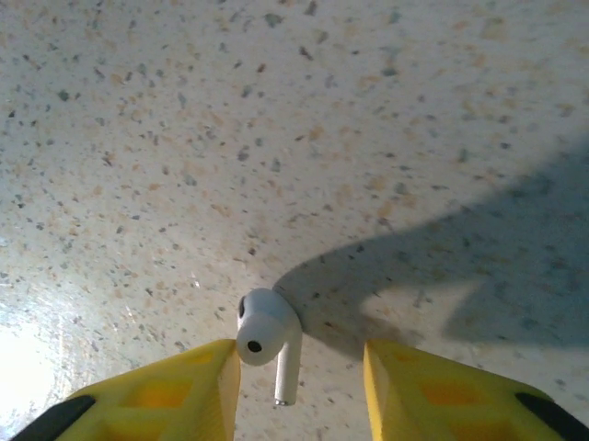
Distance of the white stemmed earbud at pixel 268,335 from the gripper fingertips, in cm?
1.0 centimeters
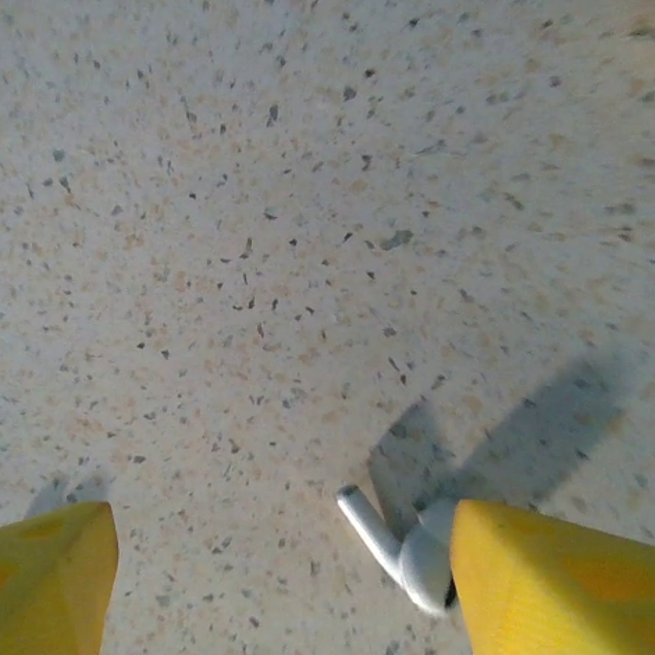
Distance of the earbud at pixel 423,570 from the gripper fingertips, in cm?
4.1 centimeters
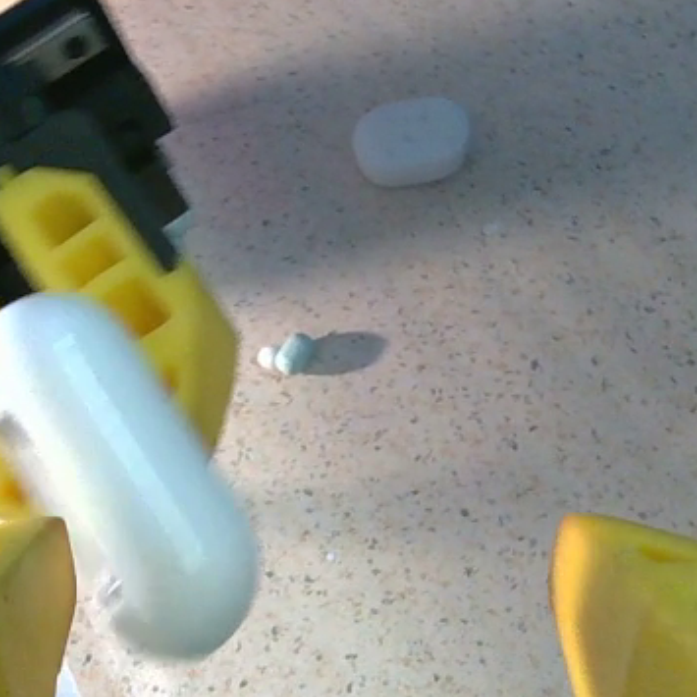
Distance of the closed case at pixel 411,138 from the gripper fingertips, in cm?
31.3 centimeters
